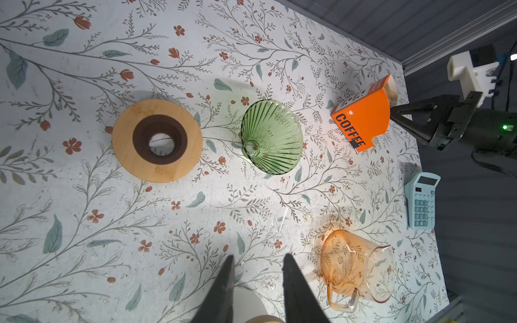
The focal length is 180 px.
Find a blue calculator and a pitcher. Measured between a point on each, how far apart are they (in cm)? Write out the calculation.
Blue calculator: pixel (421, 187), depth ≈ 50.1 cm
Pitcher: pixel (358, 268), depth ≈ 30.0 cm
Difference across the image ≈ 30.0 cm
Depth difference = 50.1 − 30.0 = 20.1 cm
Total distance = √(difference across the image² + depth difference²) = √(30.0² + 20.1²) = 36.1 cm
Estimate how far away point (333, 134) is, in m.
0.41
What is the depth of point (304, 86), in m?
0.40
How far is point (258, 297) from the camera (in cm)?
27.3
